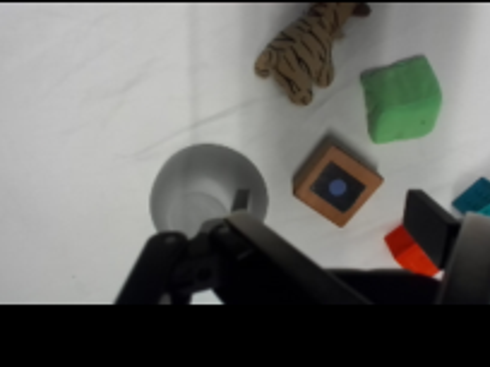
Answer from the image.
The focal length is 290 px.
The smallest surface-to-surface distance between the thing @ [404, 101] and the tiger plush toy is 0.04 m.
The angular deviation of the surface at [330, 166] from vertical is 89°.
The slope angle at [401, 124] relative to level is 32°.
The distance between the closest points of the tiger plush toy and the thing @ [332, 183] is 0.06 m.
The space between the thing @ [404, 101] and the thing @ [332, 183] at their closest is 0.03 m.
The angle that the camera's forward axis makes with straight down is 23°.
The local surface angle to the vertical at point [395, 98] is 53°.
